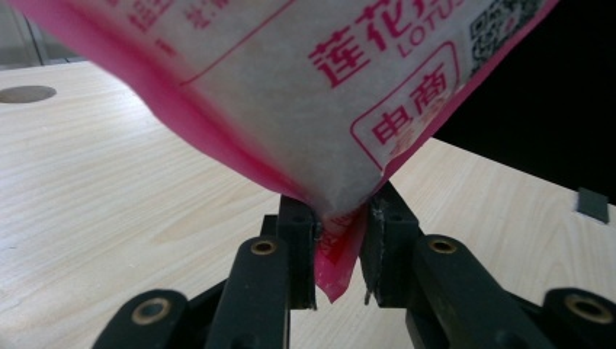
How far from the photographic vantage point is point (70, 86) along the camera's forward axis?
0.335m

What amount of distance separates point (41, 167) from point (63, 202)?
4.8 centimetres

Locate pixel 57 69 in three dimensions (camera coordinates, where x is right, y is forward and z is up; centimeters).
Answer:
(-29.6, 37.0, 12.5)

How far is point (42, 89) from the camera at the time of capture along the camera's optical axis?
0.320 m

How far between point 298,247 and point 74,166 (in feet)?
0.729

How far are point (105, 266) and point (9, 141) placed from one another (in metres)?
0.164

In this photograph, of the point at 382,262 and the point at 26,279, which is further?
the point at 26,279

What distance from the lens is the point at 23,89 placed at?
0.315m

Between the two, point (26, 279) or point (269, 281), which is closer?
point (269, 281)

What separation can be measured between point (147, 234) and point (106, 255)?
0.022 m

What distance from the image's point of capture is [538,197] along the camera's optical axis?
0.863ft

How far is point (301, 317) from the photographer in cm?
15.0

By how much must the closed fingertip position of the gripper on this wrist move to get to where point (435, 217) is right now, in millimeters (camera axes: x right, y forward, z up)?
(81, 111, -23)

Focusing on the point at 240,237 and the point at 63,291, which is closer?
the point at 63,291

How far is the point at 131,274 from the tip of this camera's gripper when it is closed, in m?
0.116

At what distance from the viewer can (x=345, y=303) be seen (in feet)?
0.522

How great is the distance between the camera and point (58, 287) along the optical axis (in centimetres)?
14.7

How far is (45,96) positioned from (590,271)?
47.2 cm

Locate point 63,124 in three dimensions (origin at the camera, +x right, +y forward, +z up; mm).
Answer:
(-211, 269, 43)

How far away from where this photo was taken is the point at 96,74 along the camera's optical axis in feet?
1.222

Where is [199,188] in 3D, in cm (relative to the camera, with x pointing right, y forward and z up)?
(-7.5, 21.9, -0.9)

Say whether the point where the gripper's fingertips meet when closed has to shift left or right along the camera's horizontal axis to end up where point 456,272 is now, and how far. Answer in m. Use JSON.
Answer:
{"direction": "right", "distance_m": 0.020}

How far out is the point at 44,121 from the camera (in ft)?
0.880

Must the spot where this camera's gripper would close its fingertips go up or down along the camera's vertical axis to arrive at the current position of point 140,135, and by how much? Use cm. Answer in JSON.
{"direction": "up", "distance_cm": 4.1}

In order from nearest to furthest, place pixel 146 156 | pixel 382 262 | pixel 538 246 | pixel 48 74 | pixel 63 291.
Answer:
pixel 382 262, pixel 63 291, pixel 538 246, pixel 146 156, pixel 48 74

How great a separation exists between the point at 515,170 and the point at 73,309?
34.5 cm

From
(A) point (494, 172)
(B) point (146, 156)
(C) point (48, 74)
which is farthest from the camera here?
(C) point (48, 74)
